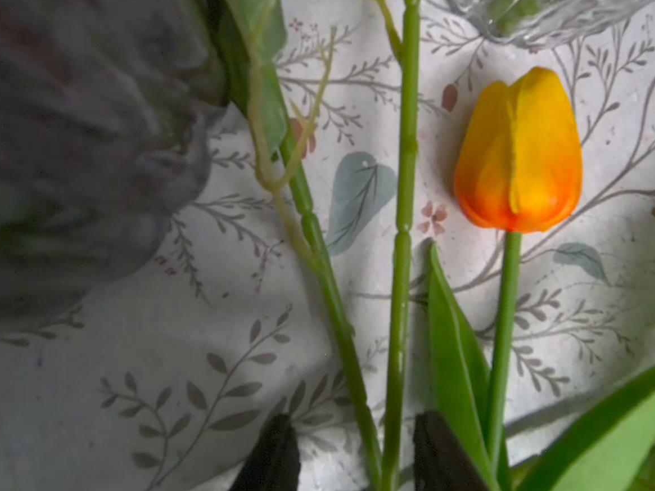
Which is closer to the gripper's fingertips, the orange tulip at pixel 518,163 or the stem at pixel 410,48? orange tulip
